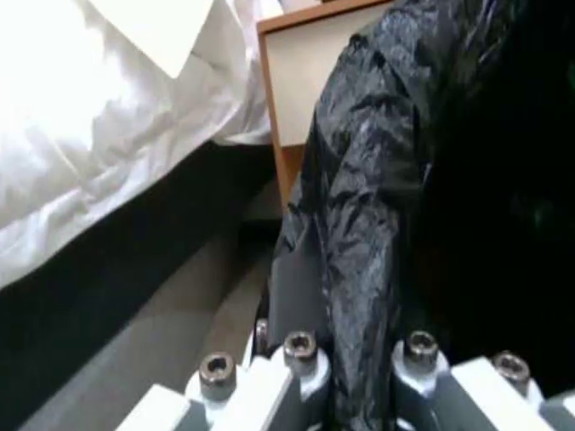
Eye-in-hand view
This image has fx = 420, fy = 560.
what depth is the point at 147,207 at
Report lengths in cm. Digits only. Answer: 59.1
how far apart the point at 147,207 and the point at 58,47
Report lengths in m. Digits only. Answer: 0.209
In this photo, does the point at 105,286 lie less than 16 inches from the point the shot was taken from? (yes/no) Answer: no
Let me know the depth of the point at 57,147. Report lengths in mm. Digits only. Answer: 420
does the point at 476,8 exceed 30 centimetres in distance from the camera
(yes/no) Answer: no
